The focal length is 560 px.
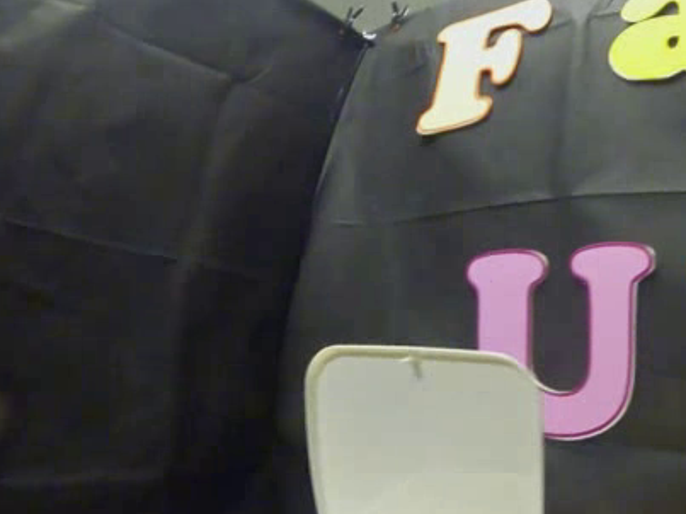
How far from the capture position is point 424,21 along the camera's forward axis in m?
1.173

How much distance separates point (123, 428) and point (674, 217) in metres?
1.024

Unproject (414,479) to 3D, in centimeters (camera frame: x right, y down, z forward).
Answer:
(4.3, 16.9, 35.3)

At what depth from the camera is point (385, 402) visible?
0.369 m

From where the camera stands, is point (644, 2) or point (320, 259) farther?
point (320, 259)

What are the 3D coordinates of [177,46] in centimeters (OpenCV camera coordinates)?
(-41.4, -54.3, 115.8)

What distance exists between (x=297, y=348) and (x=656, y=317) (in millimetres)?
781

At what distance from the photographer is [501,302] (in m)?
0.816

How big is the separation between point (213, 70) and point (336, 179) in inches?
15.85

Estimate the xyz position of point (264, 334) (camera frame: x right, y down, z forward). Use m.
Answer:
(-0.167, 0.172, 1.170)

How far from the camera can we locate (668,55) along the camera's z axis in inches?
26.94

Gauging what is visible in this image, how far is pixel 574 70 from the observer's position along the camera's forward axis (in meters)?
0.826

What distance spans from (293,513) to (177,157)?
0.860 metres

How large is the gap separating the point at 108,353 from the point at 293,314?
0.428 meters

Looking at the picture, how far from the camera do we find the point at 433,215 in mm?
982

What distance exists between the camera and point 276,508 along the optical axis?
43.78 inches

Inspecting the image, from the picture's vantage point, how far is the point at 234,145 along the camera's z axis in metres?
1.138

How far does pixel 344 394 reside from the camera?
1.280ft

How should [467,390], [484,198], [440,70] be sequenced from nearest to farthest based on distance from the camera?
1. [467,390]
2. [484,198]
3. [440,70]

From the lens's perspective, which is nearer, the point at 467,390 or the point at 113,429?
the point at 467,390

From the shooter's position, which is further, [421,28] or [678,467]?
[421,28]

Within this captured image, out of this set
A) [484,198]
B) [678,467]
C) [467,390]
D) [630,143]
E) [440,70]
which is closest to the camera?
[467,390]

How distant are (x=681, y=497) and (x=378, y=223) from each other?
2.532ft
